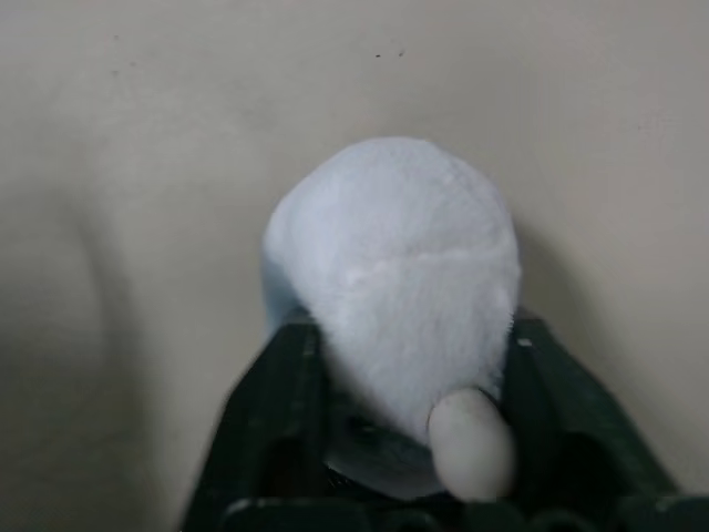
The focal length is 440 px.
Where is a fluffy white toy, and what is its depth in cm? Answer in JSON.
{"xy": [392, 243], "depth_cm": 7.4}
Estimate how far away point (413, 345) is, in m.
0.071
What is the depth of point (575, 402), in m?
0.062
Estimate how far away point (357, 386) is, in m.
0.071
